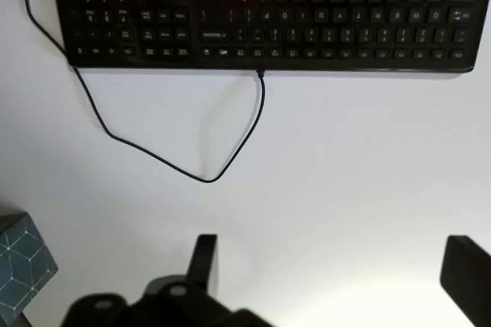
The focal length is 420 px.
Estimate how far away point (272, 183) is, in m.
0.561
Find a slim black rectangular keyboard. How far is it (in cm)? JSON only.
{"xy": [270, 35], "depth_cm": 44.9}
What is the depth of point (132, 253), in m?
0.655
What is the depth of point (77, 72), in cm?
51.3
